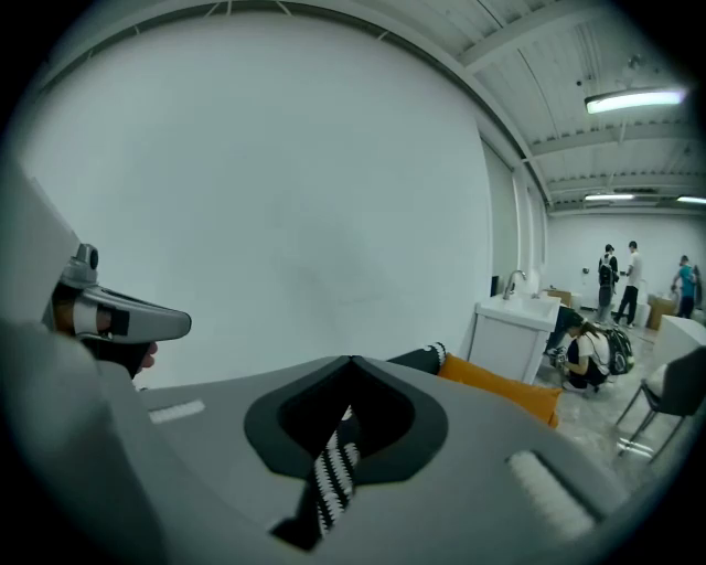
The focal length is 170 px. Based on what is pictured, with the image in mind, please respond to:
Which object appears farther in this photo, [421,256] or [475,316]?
[475,316]

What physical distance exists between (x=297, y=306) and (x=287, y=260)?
0.483 ft

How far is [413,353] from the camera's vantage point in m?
0.734

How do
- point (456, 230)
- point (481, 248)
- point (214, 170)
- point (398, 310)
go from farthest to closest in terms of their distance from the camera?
point (481, 248) → point (456, 230) → point (398, 310) → point (214, 170)

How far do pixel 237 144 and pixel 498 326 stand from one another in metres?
1.558

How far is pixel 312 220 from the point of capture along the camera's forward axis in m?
0.513

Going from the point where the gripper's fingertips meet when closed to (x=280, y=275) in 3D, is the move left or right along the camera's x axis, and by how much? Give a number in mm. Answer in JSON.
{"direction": "left", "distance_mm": 215}

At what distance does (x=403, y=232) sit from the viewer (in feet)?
2.177

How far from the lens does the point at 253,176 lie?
0.421 meters

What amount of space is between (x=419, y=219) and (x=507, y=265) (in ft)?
6.491

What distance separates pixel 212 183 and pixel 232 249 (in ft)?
0.713

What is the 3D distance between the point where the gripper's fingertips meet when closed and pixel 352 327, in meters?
0.519

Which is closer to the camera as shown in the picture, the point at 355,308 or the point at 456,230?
the point at 355,308

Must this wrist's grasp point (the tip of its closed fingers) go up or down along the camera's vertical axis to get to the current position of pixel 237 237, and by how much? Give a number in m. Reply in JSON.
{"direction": "up", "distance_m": 0.172}

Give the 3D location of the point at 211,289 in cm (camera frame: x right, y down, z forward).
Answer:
(-41.7, 3.3, 40.6)

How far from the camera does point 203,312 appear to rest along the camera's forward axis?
39.8cm

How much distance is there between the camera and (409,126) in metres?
0.633

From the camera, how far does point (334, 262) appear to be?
0.558 metres

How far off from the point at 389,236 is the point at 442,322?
574 mm

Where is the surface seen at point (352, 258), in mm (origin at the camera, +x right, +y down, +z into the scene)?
(-2, -69, 583)

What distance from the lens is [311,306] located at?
0.539 metres

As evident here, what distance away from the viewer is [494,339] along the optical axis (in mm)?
864

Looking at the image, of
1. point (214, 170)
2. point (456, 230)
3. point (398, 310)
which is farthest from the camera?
point (456, 230)

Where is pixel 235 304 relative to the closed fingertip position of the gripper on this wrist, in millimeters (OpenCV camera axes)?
(-345, 24, 333)

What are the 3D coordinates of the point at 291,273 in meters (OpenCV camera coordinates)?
(-0.191, -0.016, 0.504)

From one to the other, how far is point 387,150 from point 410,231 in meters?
0.361
